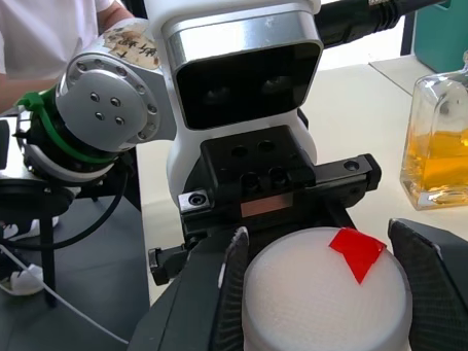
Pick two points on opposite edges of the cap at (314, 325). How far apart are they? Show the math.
Physical size ≈ 3.3 cm
Endpoints: (243, 325), (408, 325)
Apparent size = 408 − 243 = 165 px
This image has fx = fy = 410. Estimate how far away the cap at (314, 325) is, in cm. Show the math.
Depth = focal length × physical size ÷ apparent size = 410 × 3.3 ÷ 165 = 8.2 cm
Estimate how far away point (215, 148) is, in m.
0.140
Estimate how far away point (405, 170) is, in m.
0.408
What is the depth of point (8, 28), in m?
0.785
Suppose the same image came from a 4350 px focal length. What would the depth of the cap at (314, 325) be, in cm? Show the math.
Depth = focal length × physical size ÷ apparent size = 4350 × 3.3 ÷ 165 = 87.0 cm
